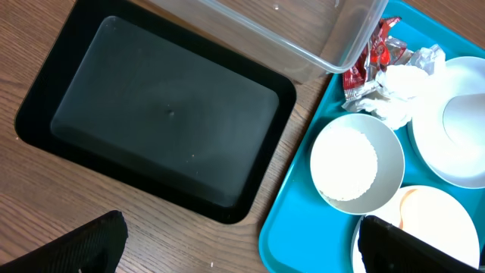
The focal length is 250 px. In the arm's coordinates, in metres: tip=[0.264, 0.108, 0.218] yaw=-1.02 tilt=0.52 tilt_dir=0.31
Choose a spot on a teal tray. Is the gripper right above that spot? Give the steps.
Teal tray: at (305, 237)
Going straight down, the gripper lands at: (219, 172)
Error right in the picture ≈ 0.117 m
Error up in the picture ≈ -0.087 m
Picture right, in the arm's axes = (cos(yaw), sin(yaw)) = (cos(-1.02), sin(-1.02)) = (0.523, -0.852)
Picture up, in the arm's axes = (-sin(yaw), cos(yaw)) = (0.852, 0.523)
Move = error right × picture right + error up × picture up = 0.117 × (0.523, -0.852) + (-0.087) × (0.852, 0.523) = (-0.013, -0.145) m
Target = tip + move = (0.264, 0.108) + (-0.013, -0.145) = (0.251, -0.037) m
Distance to move = √((-0.013)² + (-0.145)²) = 0.146 m
Lined up (within 0.02 m)? 0.146 ≥ 0.02, so no
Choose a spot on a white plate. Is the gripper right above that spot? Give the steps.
White plate: at (455, 161)
Going straight down, the gripper lands at: (219, 172)
Error right in the picture ≈ 0.346 m
Error up in the picture ≈ 0.014 m
Picture right, in the arm's axes = (cos(yaw), sin(yaw)) = (cos(-1.02), sin(-1.02)) = (0.523, -0.852)
Picture up, in the arm's axes = (-sin(yaw), cos(yaw)) = (0.852, 0.523)
Move = error right × picture right + error up × picture up = 0.346 × (0.523, -0.852) + 0.014 × (0.852, 0.523) = (0.193, -0.287) m
Target = tip + move = (0.264, 0.108) + (0.193, -0.287) = (0.457, -0.179) m
Distance to move = √(0.193² + (-0.287)²) = 0.346 m
Lined up (within 0.02 m)? 0.346 ≥ 0.02, so no
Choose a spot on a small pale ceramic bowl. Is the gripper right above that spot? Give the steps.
Small pale ceramic bowl: at (362, 122)
Going straight down, the gripper lands at: (219, 172)
Error right in the picture ≈ 0.179 m
Error up in the picture ≈ 0.065 m
Picture right, in the arm's axes = (cos(yaw), sin(yaw)) = (cos(-1.02), sin(-1.02)) = (0.523, -0.852)
Picture up, in the arm's axes = (-sin(yaw), cos(yaw)) = (0.852, 0.523)
Move = error right × picture right + error up × picture up = 0.179 × (0.523, -0.852) + 0.065 × (0.852, 0.523) = (0.149, -0.119) m
Target = tip + move = (0.264, 0.108) + (0.149, -0.119) = (0.413, -0.011) m
Distance to move = √(0.149² + (-0.119)²) = 0.191 m
Lined up (within 0.02 m)? 0.191 ≥ 0.02, so no
